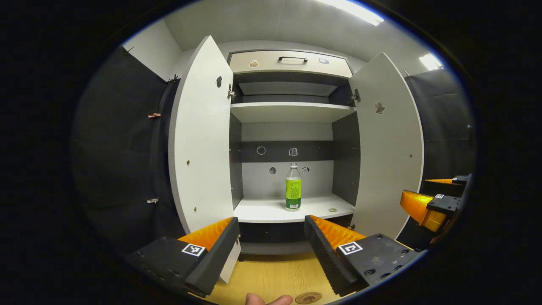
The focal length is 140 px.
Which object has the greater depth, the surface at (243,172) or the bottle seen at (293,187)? My answer is the surface at (243,172).
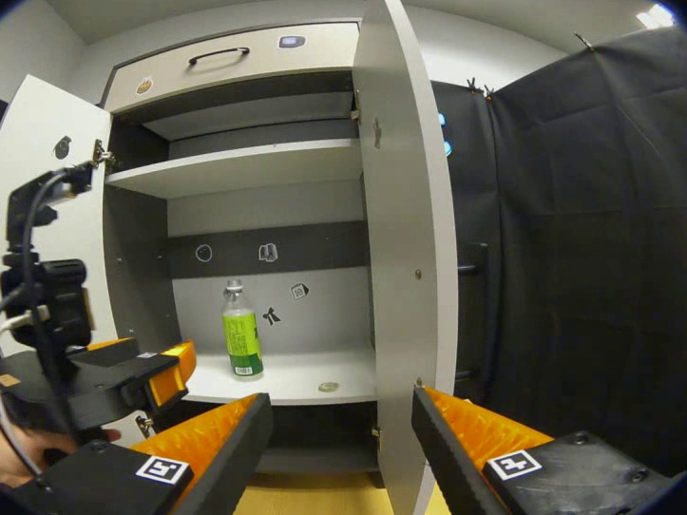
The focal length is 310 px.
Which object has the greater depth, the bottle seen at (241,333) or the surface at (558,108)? My answer is the surface at (558,108).
